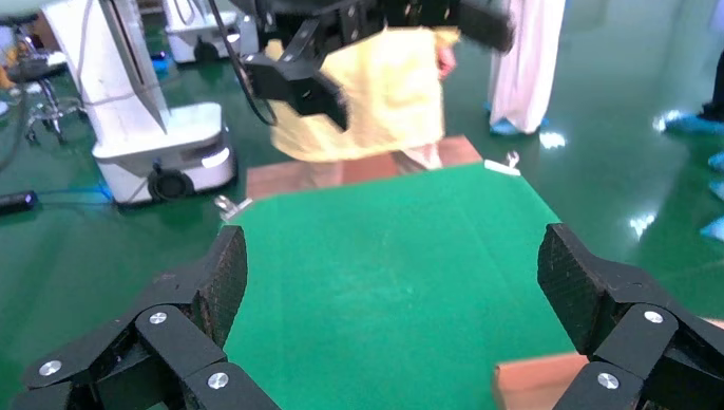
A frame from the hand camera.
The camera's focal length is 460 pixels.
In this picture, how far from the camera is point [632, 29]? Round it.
That's 3.34 m.

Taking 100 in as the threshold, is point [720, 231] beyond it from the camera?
nope

